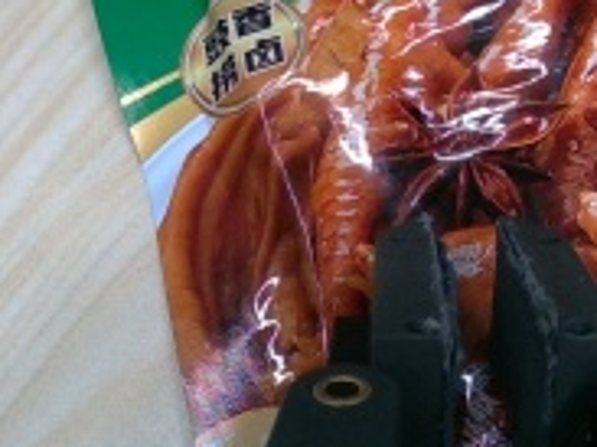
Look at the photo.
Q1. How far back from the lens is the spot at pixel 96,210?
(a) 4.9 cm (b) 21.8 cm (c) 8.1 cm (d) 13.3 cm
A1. d

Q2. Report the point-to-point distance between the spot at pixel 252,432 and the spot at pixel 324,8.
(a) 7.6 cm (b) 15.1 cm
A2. a

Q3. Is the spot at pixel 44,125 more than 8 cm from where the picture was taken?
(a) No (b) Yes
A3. b

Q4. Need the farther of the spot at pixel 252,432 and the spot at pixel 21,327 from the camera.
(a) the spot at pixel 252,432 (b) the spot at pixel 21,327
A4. b

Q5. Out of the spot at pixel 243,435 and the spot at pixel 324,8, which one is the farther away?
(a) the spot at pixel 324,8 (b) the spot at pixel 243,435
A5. a

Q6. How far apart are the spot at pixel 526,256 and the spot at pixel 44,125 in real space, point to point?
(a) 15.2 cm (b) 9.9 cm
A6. b

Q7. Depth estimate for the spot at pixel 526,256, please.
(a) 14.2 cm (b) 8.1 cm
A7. b

